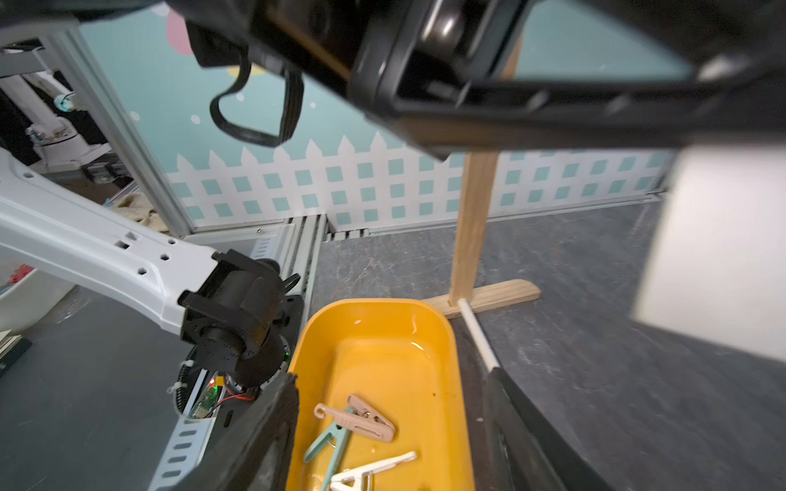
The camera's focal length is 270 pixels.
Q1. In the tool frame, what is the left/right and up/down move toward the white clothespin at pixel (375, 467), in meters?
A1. left: 0.012, then down: 0.200

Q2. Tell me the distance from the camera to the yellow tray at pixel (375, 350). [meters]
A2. 0.345

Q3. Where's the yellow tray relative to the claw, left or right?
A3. left

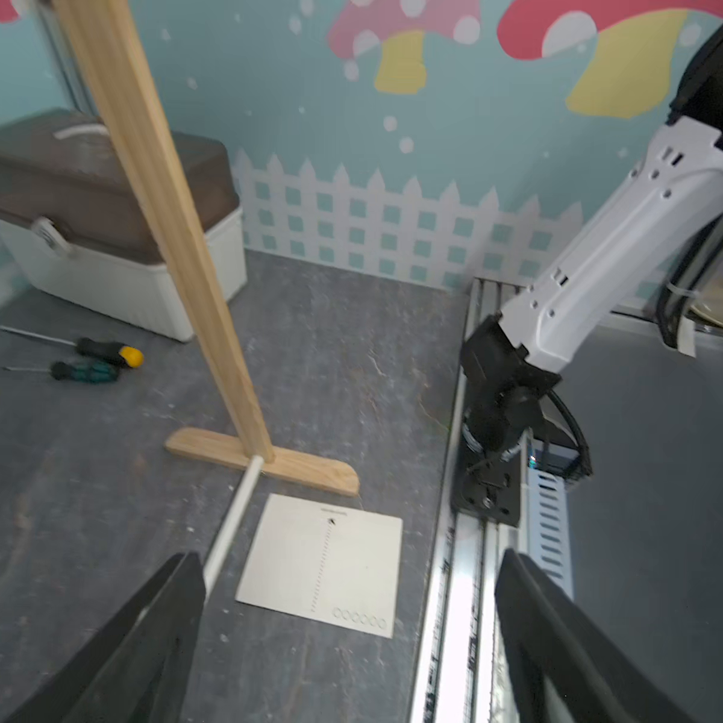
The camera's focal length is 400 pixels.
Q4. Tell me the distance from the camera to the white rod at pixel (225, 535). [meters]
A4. 0.379

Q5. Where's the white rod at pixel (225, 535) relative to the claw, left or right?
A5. left

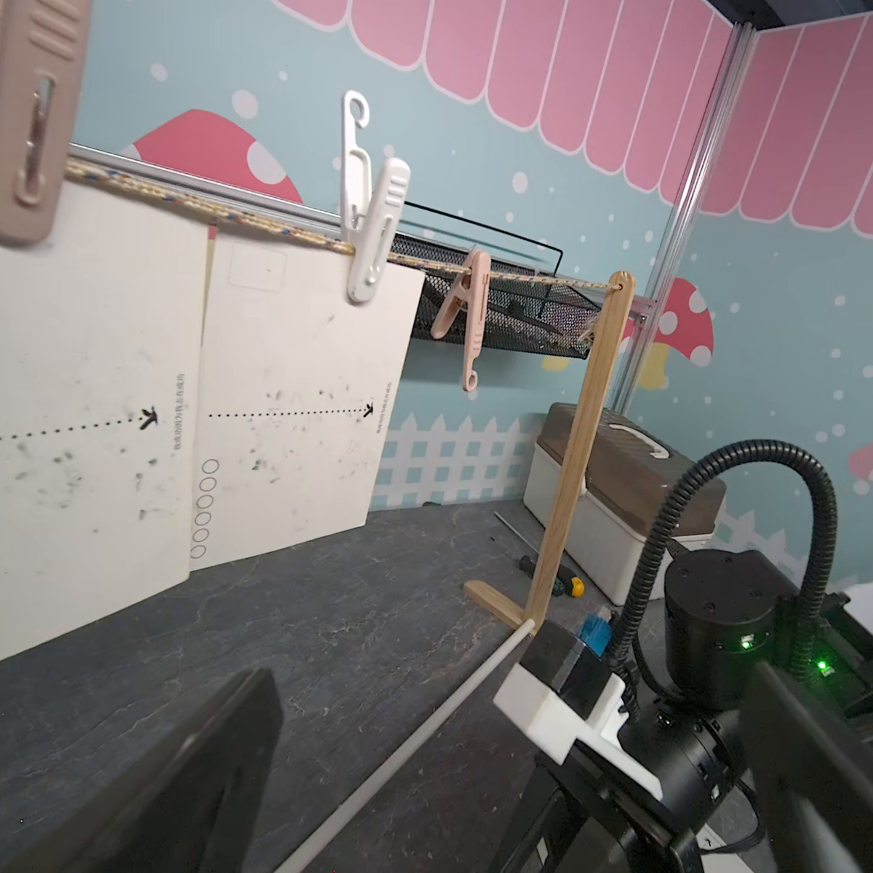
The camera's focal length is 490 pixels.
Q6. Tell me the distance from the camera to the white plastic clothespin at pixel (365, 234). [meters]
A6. 0.219

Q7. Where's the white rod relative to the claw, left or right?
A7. left

